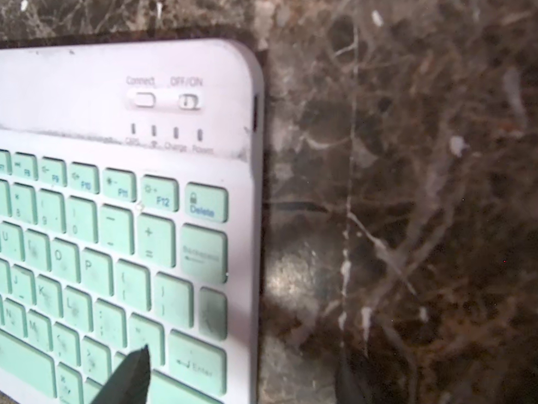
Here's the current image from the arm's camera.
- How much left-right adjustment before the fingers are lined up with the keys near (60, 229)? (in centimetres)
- 6.5 cm left
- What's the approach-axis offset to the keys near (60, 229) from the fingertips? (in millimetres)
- 44 mm
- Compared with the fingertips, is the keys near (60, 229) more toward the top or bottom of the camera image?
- top
